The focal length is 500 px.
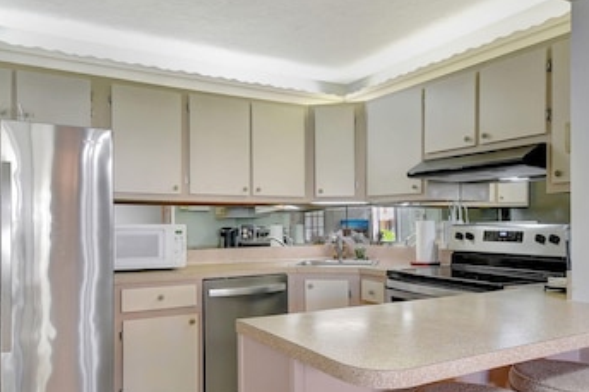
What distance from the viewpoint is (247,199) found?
3486 millimetres

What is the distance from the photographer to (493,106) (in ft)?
9.32

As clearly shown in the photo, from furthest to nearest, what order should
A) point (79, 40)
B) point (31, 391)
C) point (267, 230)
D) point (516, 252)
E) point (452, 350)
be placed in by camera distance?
1. point (267, 230)
2. point (79, 40)
3. point (516, 252)
4. point (31, 391)
5. point (452, 350)

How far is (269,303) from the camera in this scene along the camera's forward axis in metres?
3.24

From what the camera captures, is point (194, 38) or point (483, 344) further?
point (194, 38)

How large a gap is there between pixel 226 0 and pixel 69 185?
1.34 m

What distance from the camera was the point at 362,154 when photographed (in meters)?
3.78

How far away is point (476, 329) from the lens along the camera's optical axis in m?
1.32

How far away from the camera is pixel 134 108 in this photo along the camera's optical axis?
10.1ft

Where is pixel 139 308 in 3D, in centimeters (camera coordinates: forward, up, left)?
(281, -66, 91)

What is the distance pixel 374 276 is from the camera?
3207 mm

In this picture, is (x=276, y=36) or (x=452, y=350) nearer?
(x=452, y=350)

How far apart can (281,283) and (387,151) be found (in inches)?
46.9

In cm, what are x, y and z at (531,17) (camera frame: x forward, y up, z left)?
(299, 102, -136)

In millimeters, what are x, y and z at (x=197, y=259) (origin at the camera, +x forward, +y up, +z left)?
(3561, -466, 711)

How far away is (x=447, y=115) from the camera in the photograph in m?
3.13

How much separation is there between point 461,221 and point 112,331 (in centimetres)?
239

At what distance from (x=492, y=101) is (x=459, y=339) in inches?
78.2

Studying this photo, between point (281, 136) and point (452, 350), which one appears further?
point (281, 136)

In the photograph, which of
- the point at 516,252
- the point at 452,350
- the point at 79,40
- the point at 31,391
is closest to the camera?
the point at 452,350

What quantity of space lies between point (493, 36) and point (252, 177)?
5.85 ft

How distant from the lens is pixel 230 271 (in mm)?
3196

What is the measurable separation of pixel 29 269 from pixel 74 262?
20 cm
